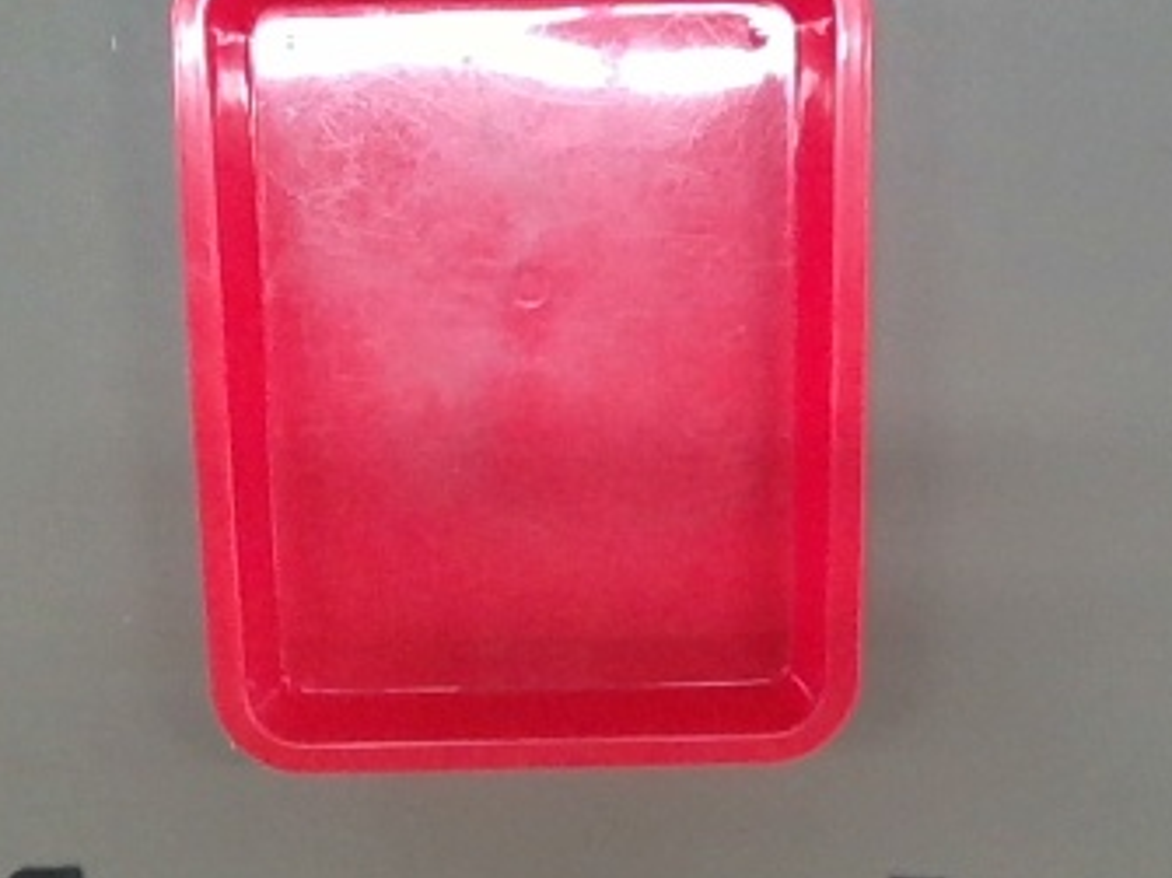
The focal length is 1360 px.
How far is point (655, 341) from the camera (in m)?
0.558
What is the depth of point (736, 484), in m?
0.568
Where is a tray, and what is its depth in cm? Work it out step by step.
Position in the image: (523, 183)
Edge pixels: (193, 351), (862, 341)
Size in pixels = sqrt((862 - 193)^2 + (351 - 341)^2) = 669 px
Real size ≈ 26.1 cm
Depth = focal length * real size / size in pixels = 1360 * 26.1 / 669 = 53.1 cm
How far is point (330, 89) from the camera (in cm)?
54.0
